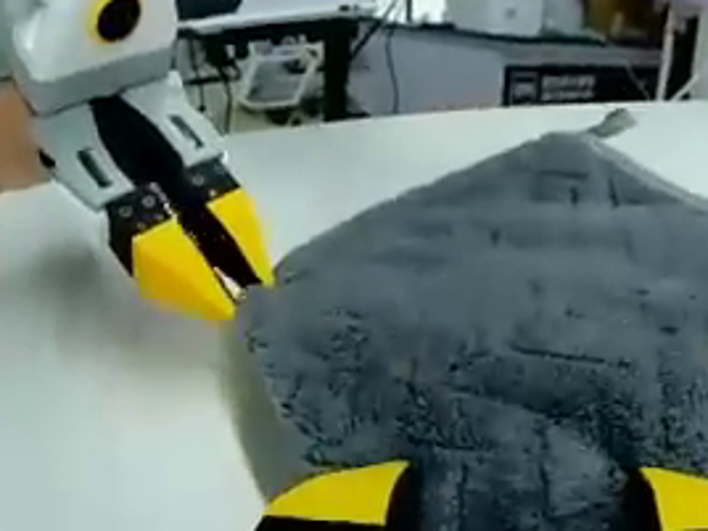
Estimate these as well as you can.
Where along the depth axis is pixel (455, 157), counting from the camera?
492 millimetres

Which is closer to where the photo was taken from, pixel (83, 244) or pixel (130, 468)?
pixel (130, 468)

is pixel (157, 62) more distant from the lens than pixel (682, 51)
no

